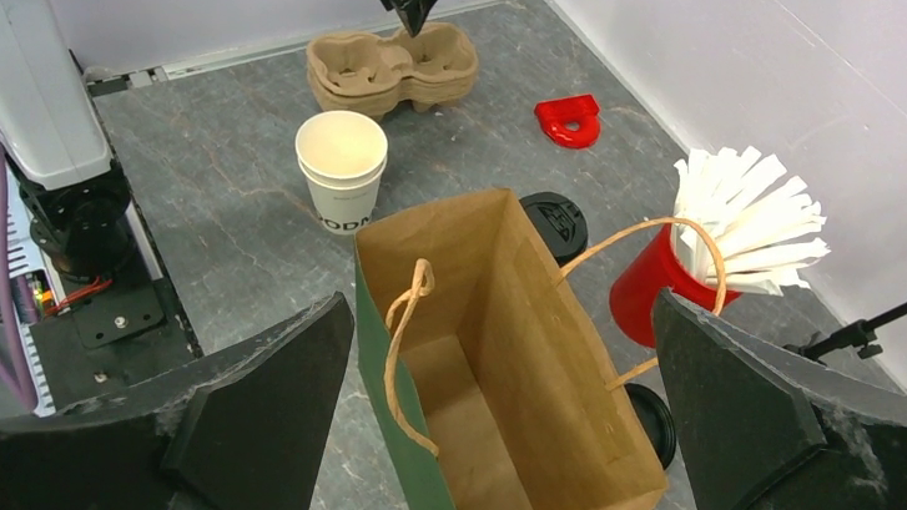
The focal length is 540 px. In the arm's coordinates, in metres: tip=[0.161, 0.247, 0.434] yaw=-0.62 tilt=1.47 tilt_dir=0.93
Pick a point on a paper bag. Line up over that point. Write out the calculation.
Paper bag: at (543, 473)
Spot straight below the gripper: (409, 498)
Gap right in the image ≈ 0.111 m
Gap up in the image ≈ 0.020 m
Image right, in the arm's axes = (cos(yaw), sin(yaw)) = (cos(-0.62), sin(-0.62)) = (0.814, -0.581)
Image up, in the arm's axes = (-sin(yaw), cos(yaw)) = (0.581, 0.814)
Move = gap right · image right + gap up · image up = 0.111 · (0.814, -0.581) + 0.020 · (0.581, 0.814) = (0.102, -0.048) m
Target = tip + move = (0.161, 0.247) + (0.102, -0.048) = (0.263, 0.199) m
Length of the move = √(0.102² + (-0.048)²) = 0.113 m
Already lined up (within 0.02 m)? 0.113 ≥ 0.02, so no
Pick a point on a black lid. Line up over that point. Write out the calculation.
Black lid: at (554, 215)
Spot straight below the gripper: (409, 498)
Gap right in the image ≈ 0.120 m
Gap up in the image ≈ 0.266 m
Image right, in the arm's axes = (cos(yaw), sin(yaw)) = (cos(-0.62), sin(-0.62)) = (0.814, -0.581)
Image up, in the arm's axes = (-sin(yaw), cos(yaw)) = (0.581, 0.814)
Move = gap right · image right + gap up · image up = 0.120 · (0.814, -0.581) + 0.266 · (0.581, 0.814) = (0.252, 0.147) m
Target = tip + move = (0.161, 0.247) + (0.252, 0.147) = (0.413, 0.394) m
Length of the move = √(0.252² + 0.147²) = 0.292 m
Already lined up (within 0.02 m)? 0.292 ≥ 0.02, so no
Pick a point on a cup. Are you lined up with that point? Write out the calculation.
Cup: at (342, 140)
Spot straight below the gripper: (409, 498)
Gap right in the image ≈ -0.104 m
Gap up in the image ≈ 0.320 m
Image right, in the arm's axes = (cos(yaw), sin(yaw)) = (cos(-0.62), sin(-0.62)) = (0.814, -0.581)
Image up, in the arm's axes = (-sin(yaw), cos(yaw)) = (0.581, 0.814)
Move = gap right · image right + gap up · image up = -0.104 · (0.814, -0.581) + 0.320 · (0.581, 0.814) = (0.101, 0.321) m
Target = tip + move = (0.161, 0.247) + (0.101, 0.321) = (0.262, 0.568) m
Length of the move = √(0.101² + 0.321²) = 0.337 m
Lined up (within 0.02 m)? 0.337 ≥ 0.02, so no
